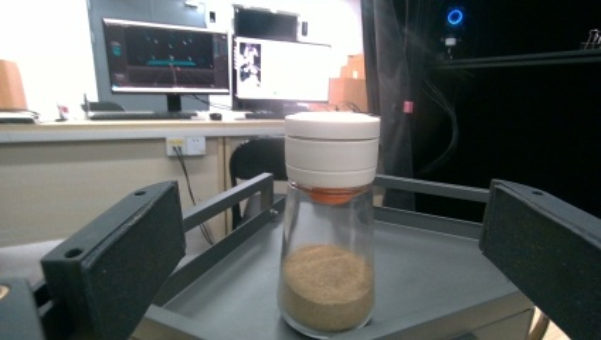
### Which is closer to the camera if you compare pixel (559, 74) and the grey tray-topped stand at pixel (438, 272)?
the grey tray-topped stand at pixel (438, 272)

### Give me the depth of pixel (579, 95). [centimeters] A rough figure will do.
105 cm

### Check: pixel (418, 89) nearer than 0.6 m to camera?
no

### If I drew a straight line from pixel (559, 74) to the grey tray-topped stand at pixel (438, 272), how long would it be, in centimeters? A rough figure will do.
121 cm

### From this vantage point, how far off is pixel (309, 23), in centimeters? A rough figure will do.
330 cm

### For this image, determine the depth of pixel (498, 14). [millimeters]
1222 mm

